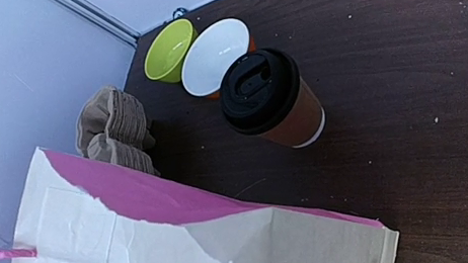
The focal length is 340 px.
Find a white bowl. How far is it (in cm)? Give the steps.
Location: (224, 41)
Edges: (187, 91), (239, 21)
Size in the image = √((239 - 187)² + (91 - 21)²) = 87 px
True size ≈ 11.9 cm
Depth = focal length × true size / size in the image = 340 × 11.9 / 87 = 46.5 cm
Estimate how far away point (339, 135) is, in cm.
36.3
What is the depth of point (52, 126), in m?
0.614
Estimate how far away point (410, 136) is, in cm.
31.7
